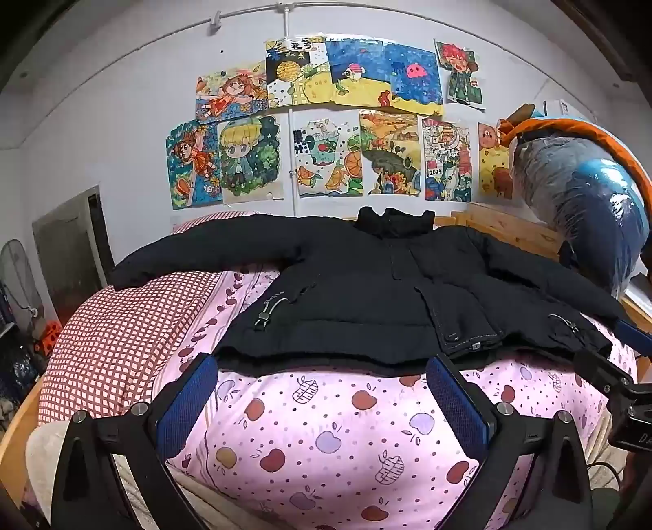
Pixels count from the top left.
how far is pixel (x=199, y=162) from pixel (x=426, y=157) in real life
Answer in cm. Roughly is fine. Digits only.
=> 94
how far is pixel (x=432, y=144) from pixel (x=121, y=316) in real life
Answer in cm. Roughly is fine. Digits only.
=> 115
how far is pixel (x=418, y=403) from pixel (x=364, y=149) in real life
Answer in cm. Roughly is fine. Digits only.
=> 95
Can you tell how far pixel (x=121, y=316) is from the camera, in cm? Roughly is fine. Digits only.
=> 26
Given 37 cm, is pixel (x=426, y=157) nearer the camera than that? True or false?
=> False.
Where along the depth axis is pixel (x=418, y=403), counting from the camera, in cm? Roughly is fine. Digits only.
=> 17
